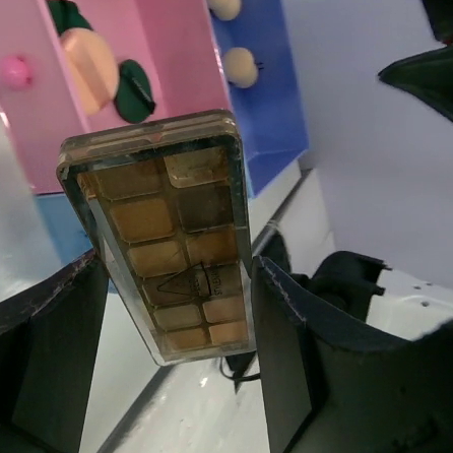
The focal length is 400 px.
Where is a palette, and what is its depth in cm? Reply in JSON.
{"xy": [155, 189], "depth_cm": 12.0}
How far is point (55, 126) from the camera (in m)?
0.23
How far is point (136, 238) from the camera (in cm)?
13.4
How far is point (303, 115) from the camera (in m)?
0.48
